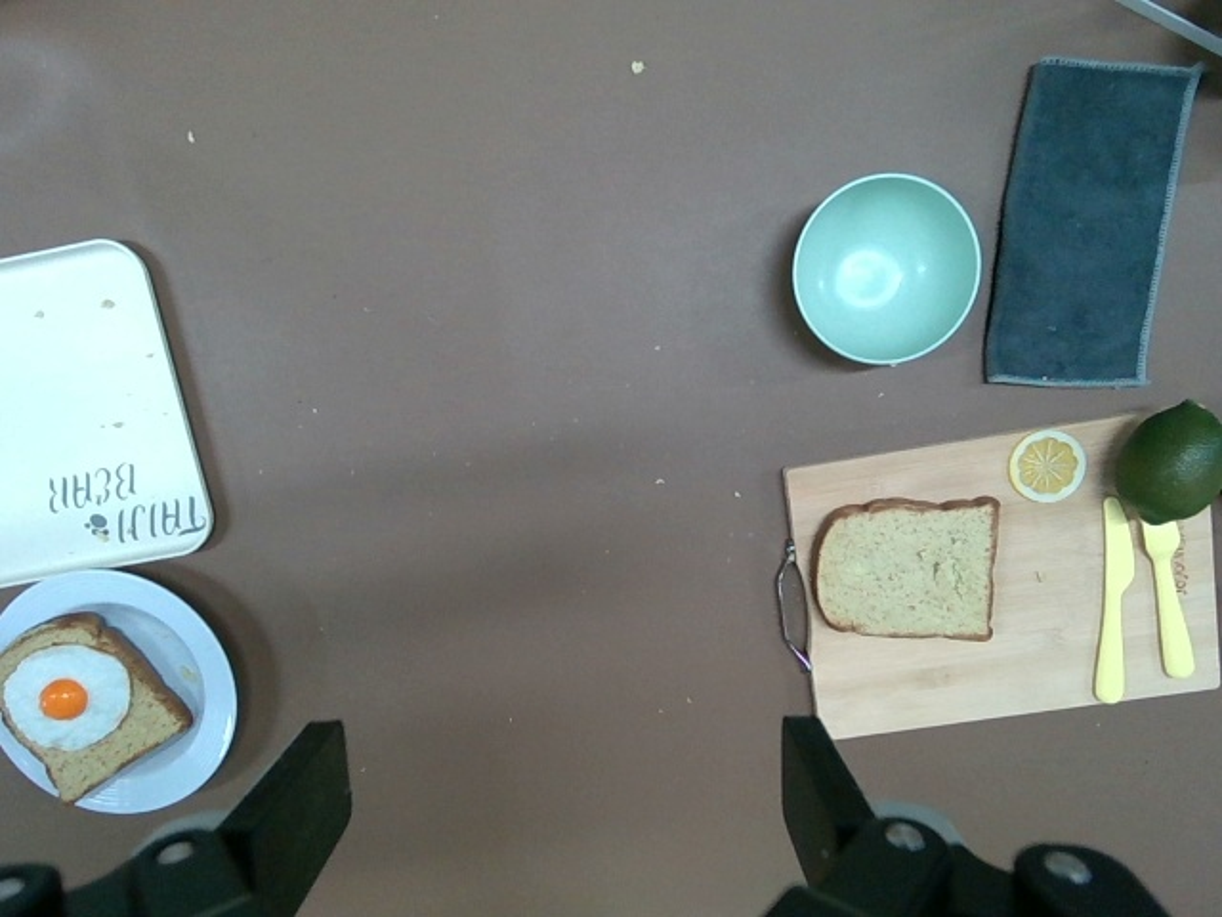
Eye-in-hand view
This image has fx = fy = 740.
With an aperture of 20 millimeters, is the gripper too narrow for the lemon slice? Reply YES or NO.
YES.

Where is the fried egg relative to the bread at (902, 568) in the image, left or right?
Left.

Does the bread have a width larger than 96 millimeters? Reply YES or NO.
YES.

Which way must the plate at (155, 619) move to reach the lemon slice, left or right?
Right.

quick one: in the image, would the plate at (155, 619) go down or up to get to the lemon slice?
Up.

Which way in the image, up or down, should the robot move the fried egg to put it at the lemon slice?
Up.

